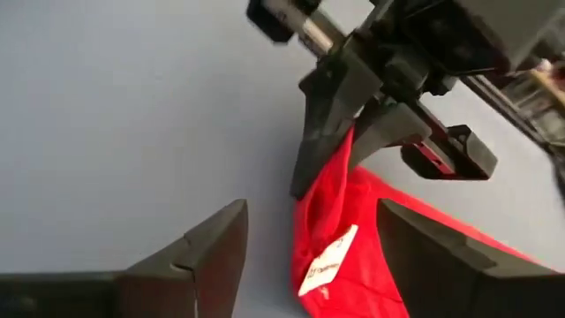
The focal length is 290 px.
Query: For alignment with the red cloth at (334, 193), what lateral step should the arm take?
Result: For the fingers to line up with the red cloth at (334, 193), the hand should shift 14mm to the right.
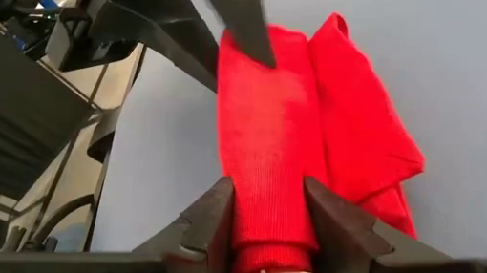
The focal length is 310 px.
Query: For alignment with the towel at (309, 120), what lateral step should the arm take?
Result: For the fingers to line up with the towel at (309, 120), the hand should shift 15mm to the right.
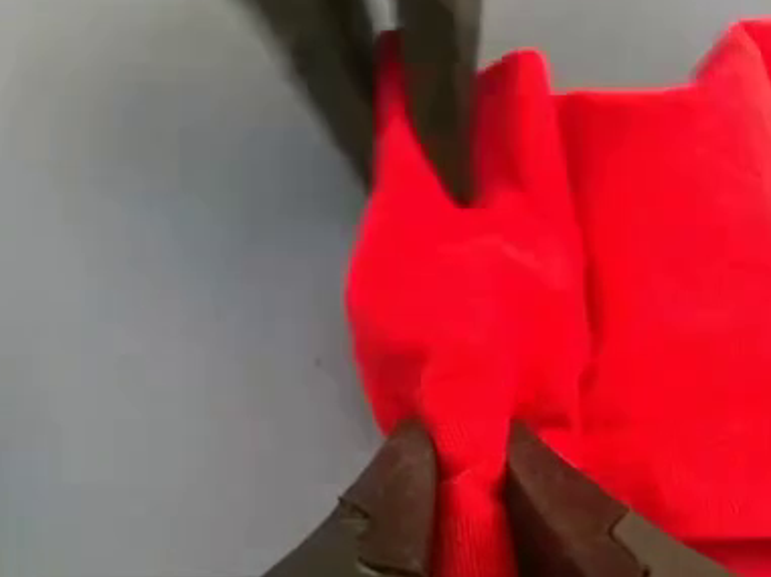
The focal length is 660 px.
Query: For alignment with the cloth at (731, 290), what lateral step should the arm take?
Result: For the fingers to line up with the cloth at (731, 290), the hand should shift 50mm to the right.
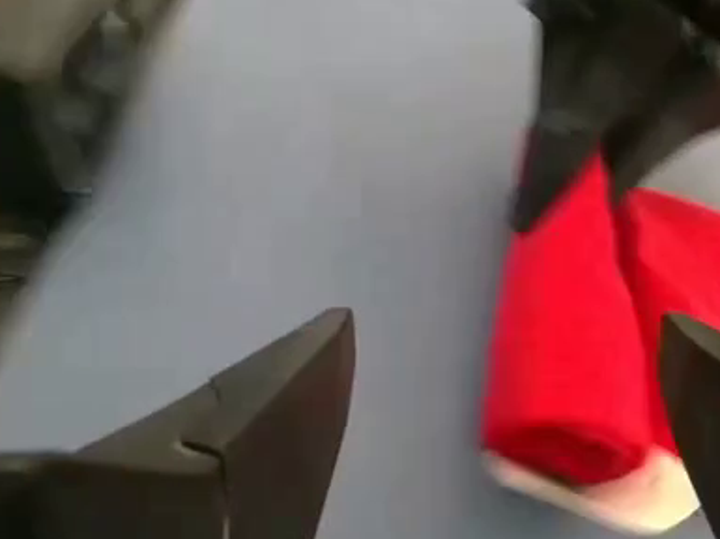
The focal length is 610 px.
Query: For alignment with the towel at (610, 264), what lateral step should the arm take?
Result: For the fingers to line up with the towel at (610, 264), the hand should shift 37mm to the right.
